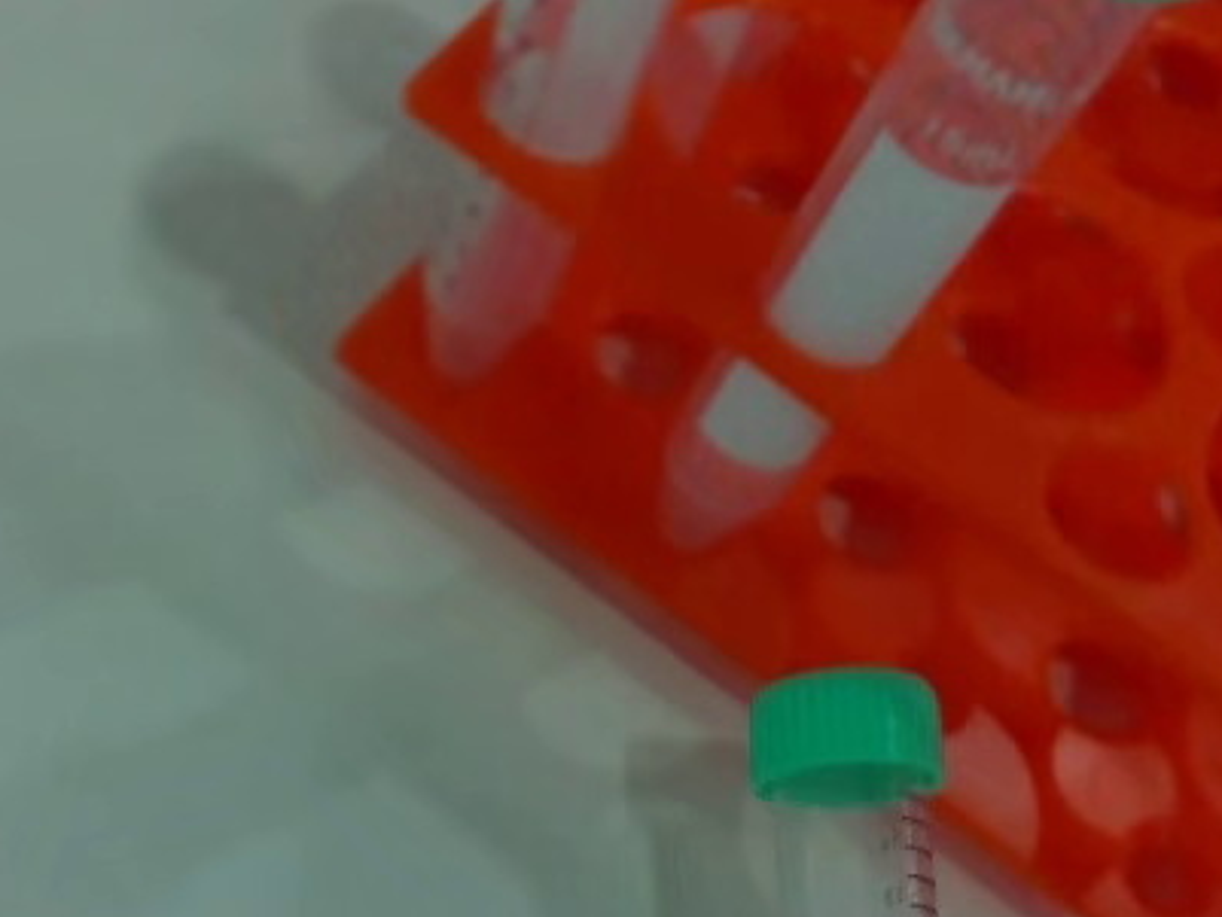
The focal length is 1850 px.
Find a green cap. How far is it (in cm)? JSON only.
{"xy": [848, 735], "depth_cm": 19.6}
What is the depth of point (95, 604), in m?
0.22
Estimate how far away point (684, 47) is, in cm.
21.3
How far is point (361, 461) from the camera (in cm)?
23.5
